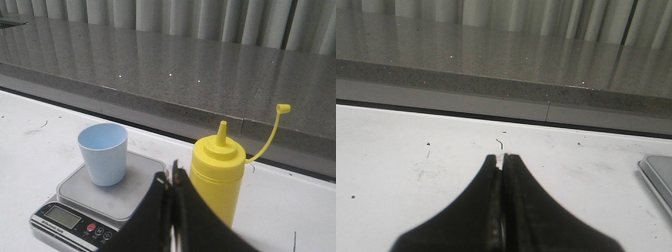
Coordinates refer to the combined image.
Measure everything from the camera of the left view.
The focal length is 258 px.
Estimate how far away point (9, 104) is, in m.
0.736
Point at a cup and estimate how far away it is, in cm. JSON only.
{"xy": [103, 153], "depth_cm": 37.7}
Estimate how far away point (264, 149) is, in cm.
31.1
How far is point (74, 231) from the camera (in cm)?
36.9
